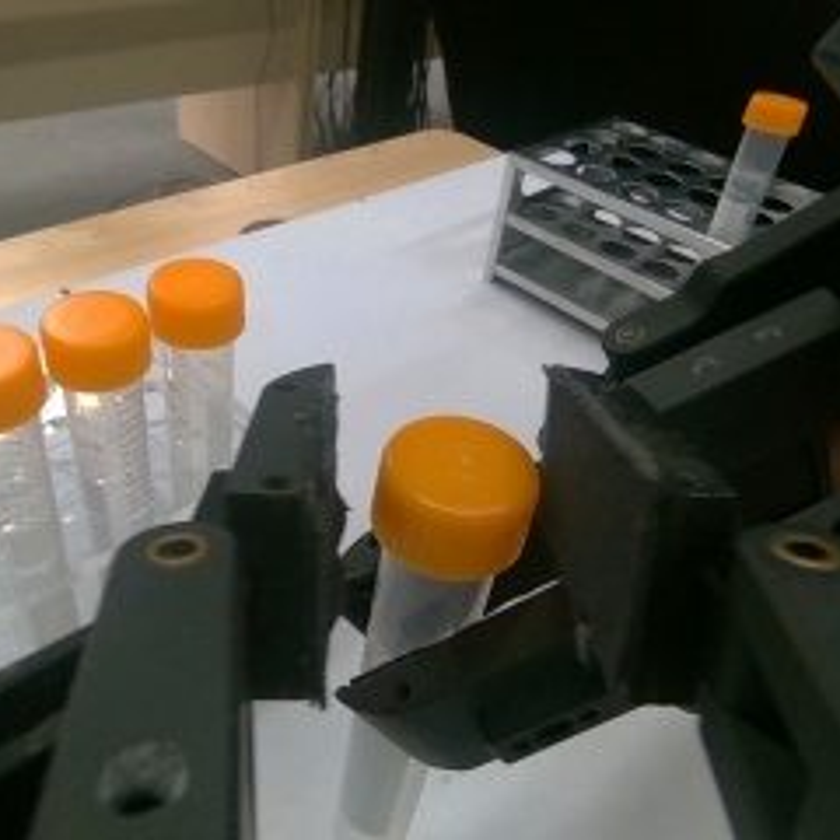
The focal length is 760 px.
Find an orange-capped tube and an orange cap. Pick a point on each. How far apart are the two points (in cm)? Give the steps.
Orange-capped tube: at (92, 323), depth ≈ 14.8 cm
Orange cap: at (460, 477), depth ≈ 9.3 cm
Gap in the image plane ≈ 7.0 cm
Depth gap = 14.8 - 9.3 = 5.5 cm
Distance = sqrt(gap in the image plane^2 + depth gap^2) = sqrt(7.0^2 + 5.5^2) = 8.9 cm
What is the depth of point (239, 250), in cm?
42.0
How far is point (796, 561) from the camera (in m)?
0.065
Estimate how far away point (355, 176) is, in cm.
56.2
